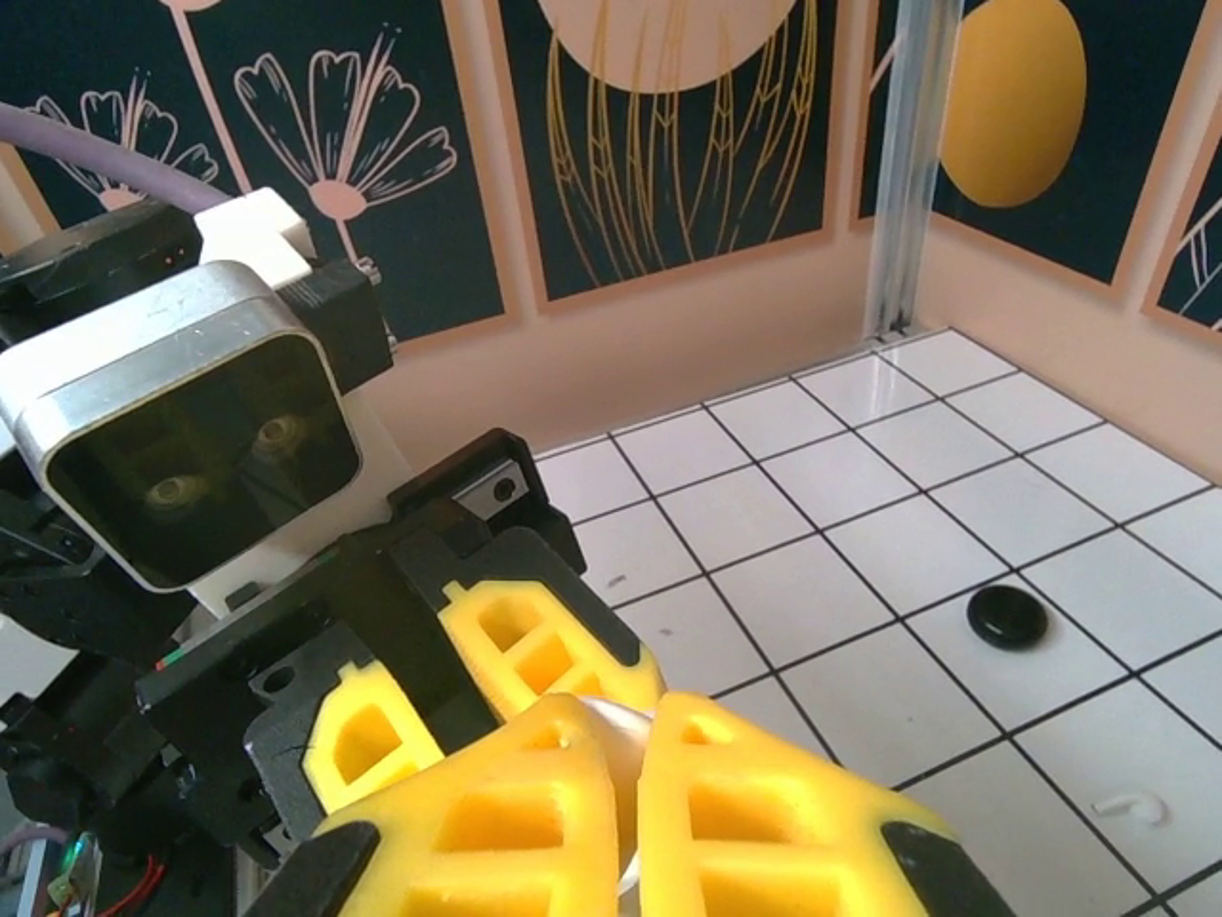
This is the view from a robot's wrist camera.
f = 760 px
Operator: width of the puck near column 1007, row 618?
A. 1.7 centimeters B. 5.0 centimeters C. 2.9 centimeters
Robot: B. 5.0 centimeters
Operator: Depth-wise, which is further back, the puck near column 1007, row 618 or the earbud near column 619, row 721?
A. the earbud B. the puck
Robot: B. the puck
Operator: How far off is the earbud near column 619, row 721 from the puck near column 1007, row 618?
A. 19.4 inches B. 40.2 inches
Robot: A. 19.4 inches
